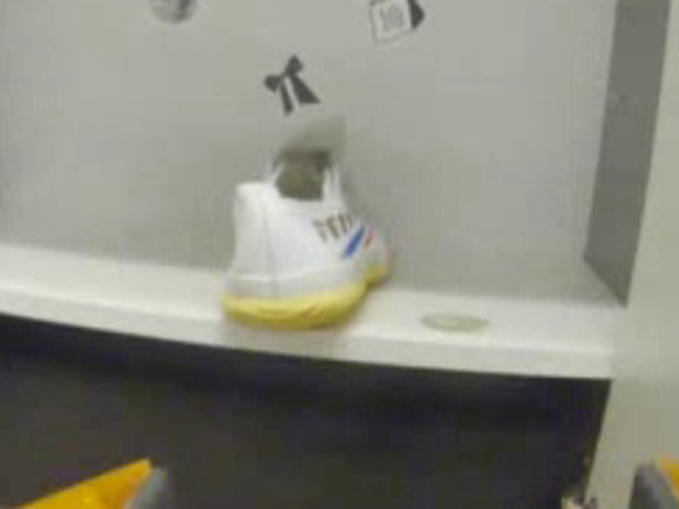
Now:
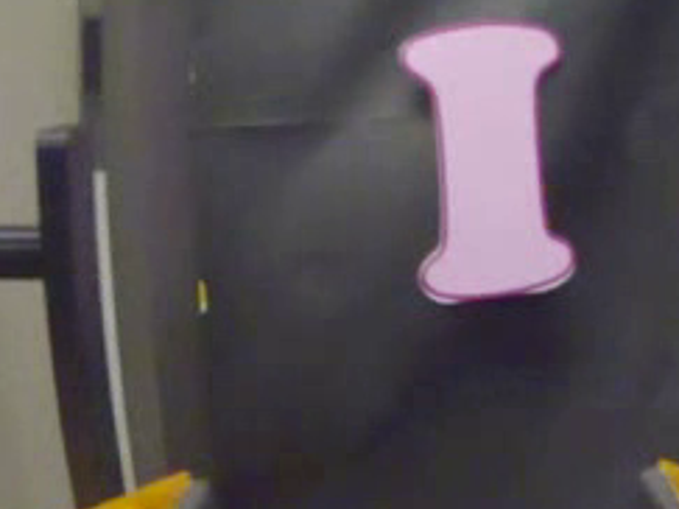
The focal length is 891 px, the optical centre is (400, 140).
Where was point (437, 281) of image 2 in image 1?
out of view
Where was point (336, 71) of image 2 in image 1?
out of view
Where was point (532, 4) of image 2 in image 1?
out of view
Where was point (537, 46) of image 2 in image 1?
out of view
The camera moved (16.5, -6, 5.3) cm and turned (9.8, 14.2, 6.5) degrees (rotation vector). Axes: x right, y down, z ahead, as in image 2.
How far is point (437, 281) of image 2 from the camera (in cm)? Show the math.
In image 1: out of view, so can't triangulate
Estimated depth ≈ 93.0 cm
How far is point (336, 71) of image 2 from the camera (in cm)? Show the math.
In image 1: out of view, so can't triangulate
Estimated depth ≈ 91.8 cm
